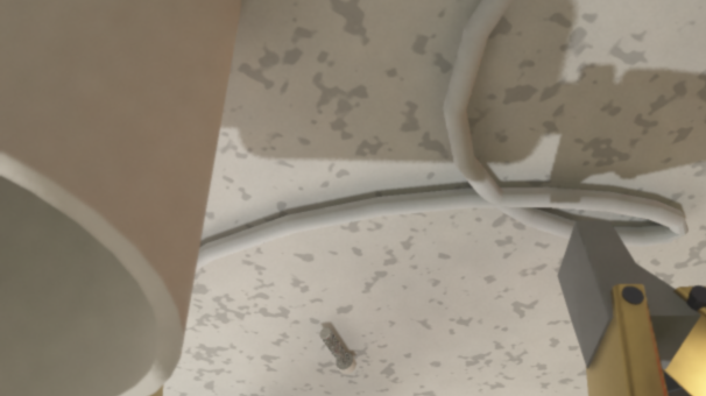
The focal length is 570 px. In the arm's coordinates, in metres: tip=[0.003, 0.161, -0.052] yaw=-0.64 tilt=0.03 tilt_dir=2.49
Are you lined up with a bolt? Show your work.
Bolt: pixel (339, 352)
Spot straight below the gripper: (376, 173)
Error right in the picture ≈ -0.016 m
Error up in the picture ≈ -0.096 m
Picture right, in the arm's axes = (cos(yaw), sin(yaw)) = (cos(-0.64), sin(-0.64)) = (0.802, -0.597)
Picture up, in the arm's axes = (-sin(yaw), cos(yaw)) = (0.597, 0.802)
Move = error right × picture right + error up × picture up = -0.016 × (0.802, -0.597) + (-0.096) × (0.597, 0.802) = (-0.070, -0.067) m
Target = tip + move = (0.003, 0.161) + (-0.070, -0.067) = (-0.067, 0.094) m
Distance to move = √((-0.070)² + (-0.067)²) = 0.097 m
Lined up (within 0.02 m)? 0.097 ≥ 0.02, so no
